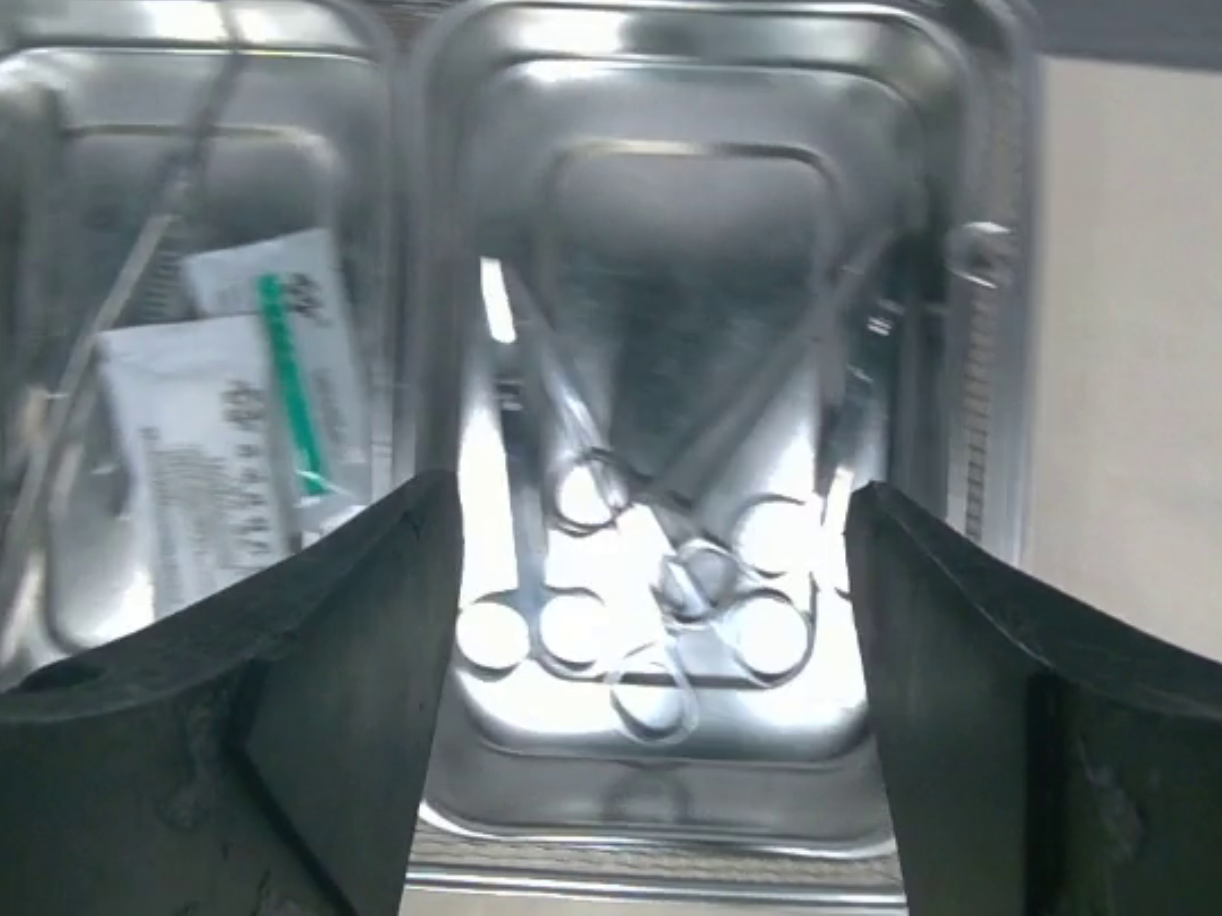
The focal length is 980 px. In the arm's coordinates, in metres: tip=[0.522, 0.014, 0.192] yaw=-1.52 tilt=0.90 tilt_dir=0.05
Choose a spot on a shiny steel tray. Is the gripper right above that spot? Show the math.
Shiny steel tray: pixel (713, 132)
Going straight down, the gripper lands at: (658, 453)
Gap right in the image: about 0.018 m
Gap up in the image: about 0.104 m
Image right, in the arm's axes = (cos(yaw), sin(yaw)) = (cos(-1.52), sin(-1.52)) = (0.051, -0.999)
Image up, in the arm's axes = (-sin(yaw), cos(yaw)) = (0.999, 0.051)
Move = gap right * image right + gap up * image up = 0.018 * (0.051, -0.999) + 0.104 * (0.999, 0.051) = (0.105, -0.013) m
New position = tip + move = (0.522, 0.014) + (0.105, -0.013) = (0.627, 0.001) m
Distance to move = sqrt(0.105^2 + (-0.013)^2) = 0.106 m
Lined up (within 0.02 m)? 0.106 >= 0.02, so no
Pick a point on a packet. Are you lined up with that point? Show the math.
Packet: pixel (184, 370)
Going straight down, the gripper lands at: (658, 453)
Gap right in the image: about -0.151 m
Gap up in the image: about 0.028 m
Image right, in the arm's axes = (cos(yaw), sin(yaw)) = (cos(-1.52), sin(-1.52)) = (0.051, -0.999)
Image up, in the arm's axes = (-sin(yaw), cos(yaw)) = (0.999, 0.051)
Move = gap right * image right + gap up * image up = -0.151 * (0.051, -0.999) + 0.028 * (0.999, 0.051) = (0.020, 0.152) m
New position = tip + move = (0.522, 0.014) + (0.020, 0.152) = (0.542, 0.166) m
Distance to move = sqrt(0.020^2 + 0.152^2) = 0.153 m
Lined up (within 0.02 m)? 0.153 >= 0.02, so no
